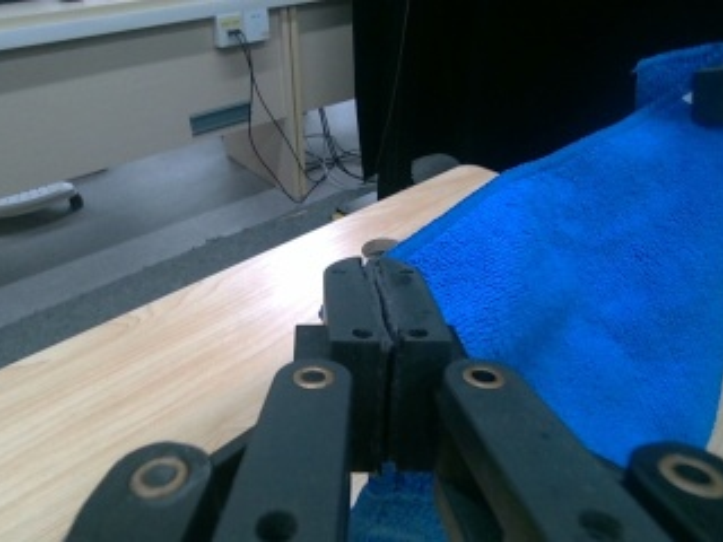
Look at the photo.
- estimated depth of pixel (75, 159): 129 centimeters.
- extra camera distance pixel (251, 213) compared to the pale desk located at (64, 102): 54 centimeters.
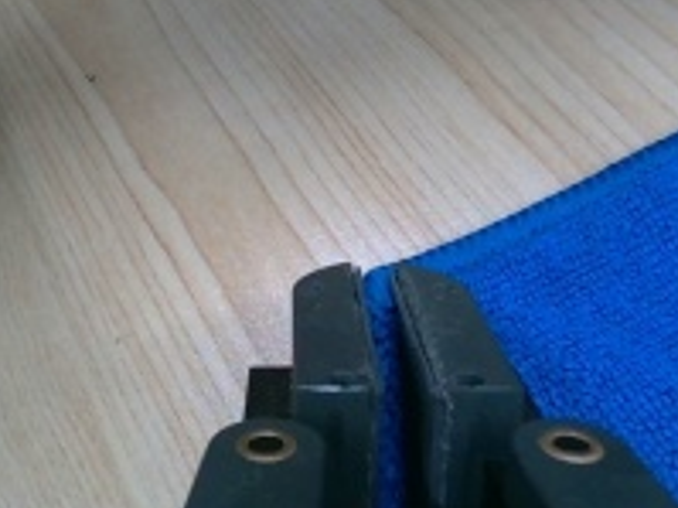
- estimated depth of pixel (5, 318): 13 centimeters.
- extra camera distance pixel (178, 178) compared to pixel (141, 424): 3 centimeters.
